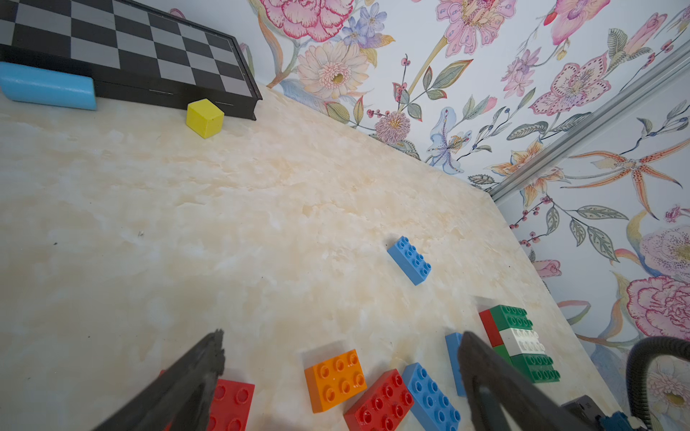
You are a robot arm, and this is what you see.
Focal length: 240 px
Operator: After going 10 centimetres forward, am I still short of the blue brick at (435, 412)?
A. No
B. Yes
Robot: A. No
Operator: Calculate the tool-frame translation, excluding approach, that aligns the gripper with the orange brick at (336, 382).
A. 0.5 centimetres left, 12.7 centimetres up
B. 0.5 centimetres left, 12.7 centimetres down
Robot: B. 0.5 centimetres left, 12.7 centimetres down
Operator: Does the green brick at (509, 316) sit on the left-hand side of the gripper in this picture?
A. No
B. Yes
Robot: A. No
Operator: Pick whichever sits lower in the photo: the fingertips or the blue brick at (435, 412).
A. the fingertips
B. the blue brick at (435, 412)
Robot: B. the blue brick at (435, 412)
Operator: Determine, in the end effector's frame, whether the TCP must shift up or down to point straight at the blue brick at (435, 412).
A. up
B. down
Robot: B. down
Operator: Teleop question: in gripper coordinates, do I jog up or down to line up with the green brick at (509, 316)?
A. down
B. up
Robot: A. down
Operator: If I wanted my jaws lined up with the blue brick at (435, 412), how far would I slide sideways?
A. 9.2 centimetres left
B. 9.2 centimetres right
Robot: B. 9.2 centimetres right
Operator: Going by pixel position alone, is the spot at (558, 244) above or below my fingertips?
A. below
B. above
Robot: B. above
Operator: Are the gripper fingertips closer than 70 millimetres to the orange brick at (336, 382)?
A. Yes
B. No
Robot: B. No
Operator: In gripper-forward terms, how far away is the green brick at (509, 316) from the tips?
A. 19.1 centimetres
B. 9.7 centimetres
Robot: A. 19.1 centimetres
